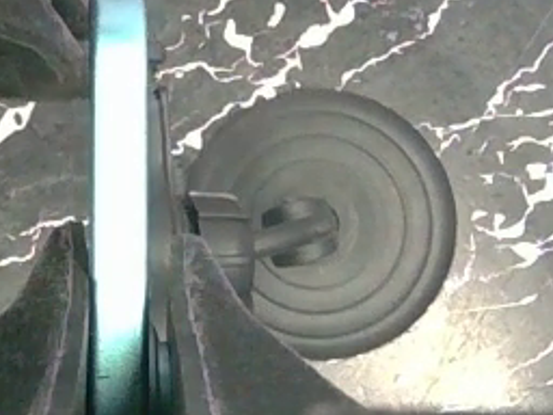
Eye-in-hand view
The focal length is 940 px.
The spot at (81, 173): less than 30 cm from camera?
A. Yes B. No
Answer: B
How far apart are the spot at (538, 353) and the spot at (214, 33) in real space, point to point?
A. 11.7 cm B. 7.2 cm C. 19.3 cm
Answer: C
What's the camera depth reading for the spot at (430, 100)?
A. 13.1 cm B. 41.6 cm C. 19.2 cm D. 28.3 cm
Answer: B
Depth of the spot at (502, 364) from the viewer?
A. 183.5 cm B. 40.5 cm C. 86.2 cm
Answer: B
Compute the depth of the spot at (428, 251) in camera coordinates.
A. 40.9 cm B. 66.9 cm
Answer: A
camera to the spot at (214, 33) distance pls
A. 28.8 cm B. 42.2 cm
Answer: B
